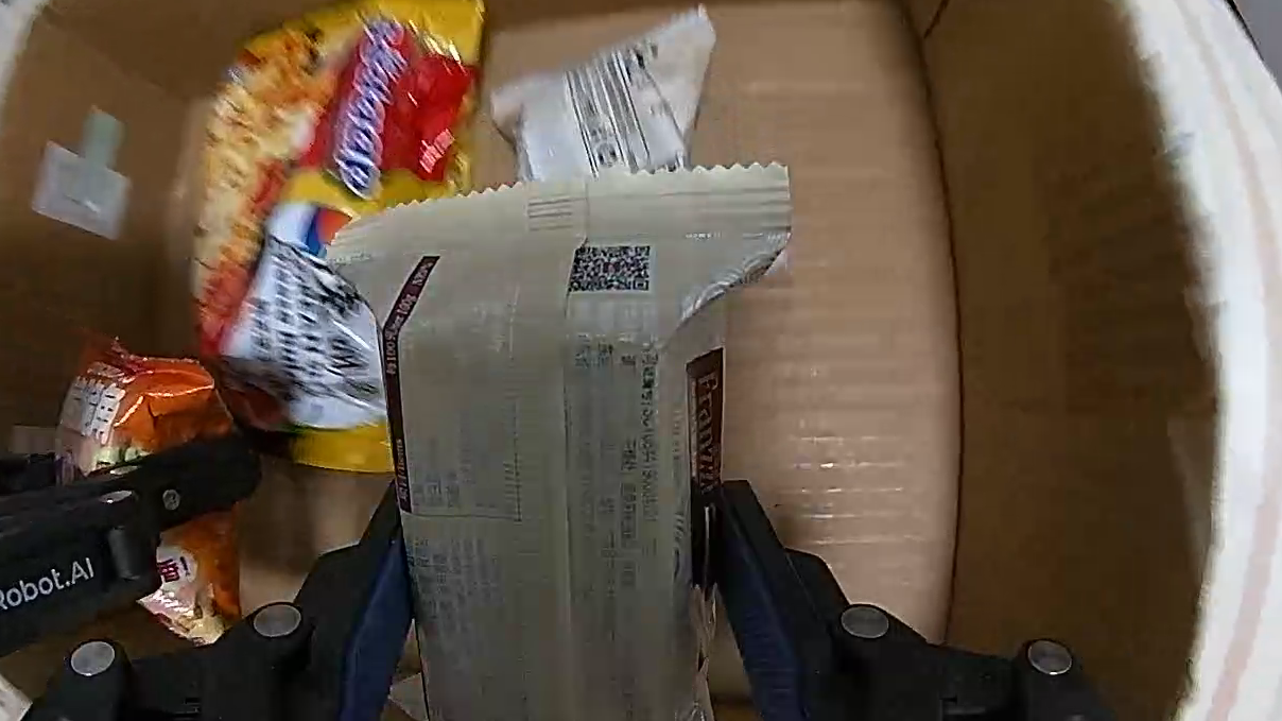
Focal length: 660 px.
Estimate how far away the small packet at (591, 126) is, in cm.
18.1
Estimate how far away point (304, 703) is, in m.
0.064
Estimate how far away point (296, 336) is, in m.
0.179
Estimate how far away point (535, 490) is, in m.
0.096
